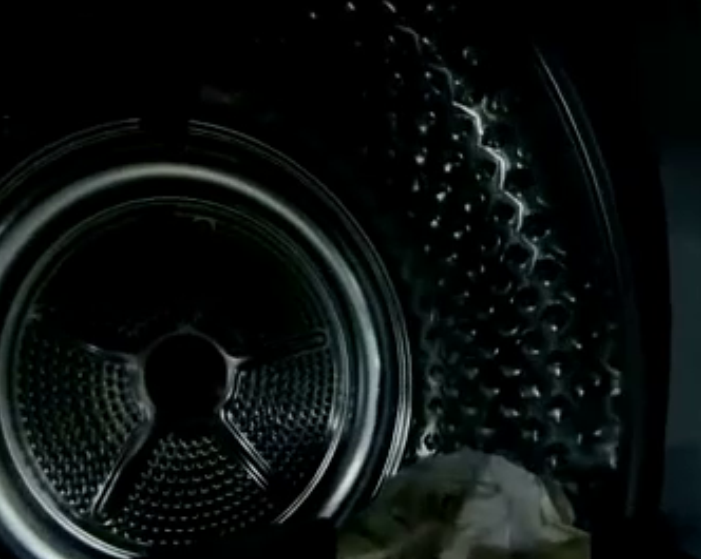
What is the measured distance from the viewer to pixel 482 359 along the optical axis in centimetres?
34.0

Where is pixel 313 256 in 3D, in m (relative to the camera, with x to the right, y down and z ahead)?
(-0.050, -0.032, 0.466)

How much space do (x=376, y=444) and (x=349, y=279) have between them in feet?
0.765

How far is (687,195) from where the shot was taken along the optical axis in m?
0.116

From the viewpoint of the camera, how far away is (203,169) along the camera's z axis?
413 mm

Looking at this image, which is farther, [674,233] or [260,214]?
[260,214]

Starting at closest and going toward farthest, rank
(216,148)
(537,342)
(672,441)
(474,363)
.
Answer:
1. (672,441)
2. (537,342)
3. (474,363)
4. (216,148)

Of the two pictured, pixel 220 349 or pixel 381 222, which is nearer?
pixel 220 349

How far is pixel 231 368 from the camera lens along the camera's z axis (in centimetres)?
38.2

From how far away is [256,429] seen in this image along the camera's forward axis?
1.227ft

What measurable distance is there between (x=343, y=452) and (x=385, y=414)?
0.262ft

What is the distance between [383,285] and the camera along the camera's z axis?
473 millimetres

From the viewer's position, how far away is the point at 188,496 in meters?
0.311

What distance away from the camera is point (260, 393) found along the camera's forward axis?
0.391 m

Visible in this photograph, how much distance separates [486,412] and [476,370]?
0.054m

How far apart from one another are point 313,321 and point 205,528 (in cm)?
29.0

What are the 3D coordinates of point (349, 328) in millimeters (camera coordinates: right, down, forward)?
(-3, 68, 465)
